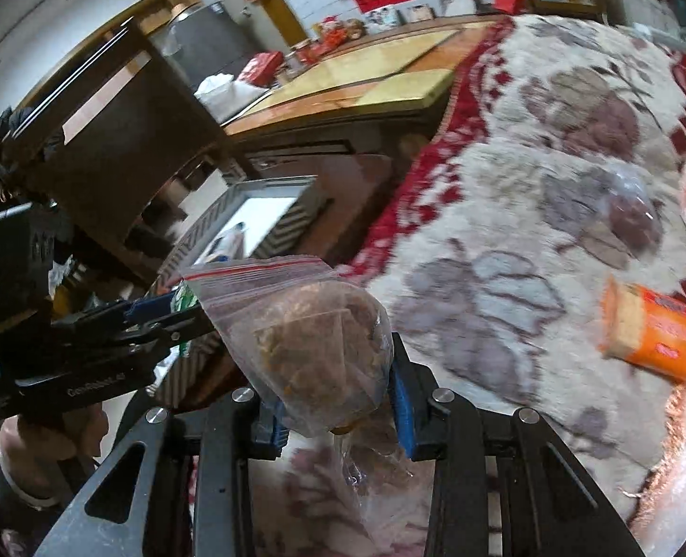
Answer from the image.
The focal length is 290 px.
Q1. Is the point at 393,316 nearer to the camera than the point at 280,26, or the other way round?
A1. The point at 393,316.

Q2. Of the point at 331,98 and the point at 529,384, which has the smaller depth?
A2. The point at 529,384.

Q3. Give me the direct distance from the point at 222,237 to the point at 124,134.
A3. 34.5 centimetres.

